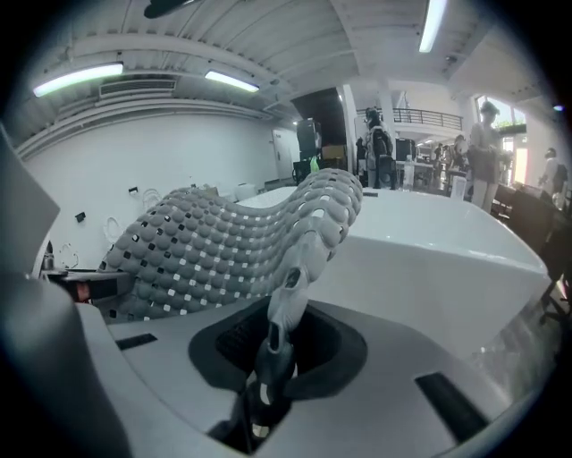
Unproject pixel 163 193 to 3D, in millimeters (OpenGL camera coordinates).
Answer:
(-2477, 730, -2109)

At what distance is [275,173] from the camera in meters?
5.091

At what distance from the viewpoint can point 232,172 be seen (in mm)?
3455

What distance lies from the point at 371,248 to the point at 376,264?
0.151ft

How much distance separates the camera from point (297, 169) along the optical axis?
3.242m

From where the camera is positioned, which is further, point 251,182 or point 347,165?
point 251,182

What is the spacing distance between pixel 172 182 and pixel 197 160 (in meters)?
0.769

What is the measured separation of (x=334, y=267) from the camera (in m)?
0.364

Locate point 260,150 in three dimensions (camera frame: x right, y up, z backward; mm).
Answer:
(-876, 2708, -4186)

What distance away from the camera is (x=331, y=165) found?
9.176ft

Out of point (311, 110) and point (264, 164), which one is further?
point (264, 164)

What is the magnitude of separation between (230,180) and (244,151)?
1057mm

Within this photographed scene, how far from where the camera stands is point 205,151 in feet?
8.755

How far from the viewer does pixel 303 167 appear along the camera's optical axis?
316.2 cm

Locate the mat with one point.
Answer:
[231, 241]

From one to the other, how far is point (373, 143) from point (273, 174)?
157.56 inches

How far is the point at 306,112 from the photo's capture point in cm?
329.7
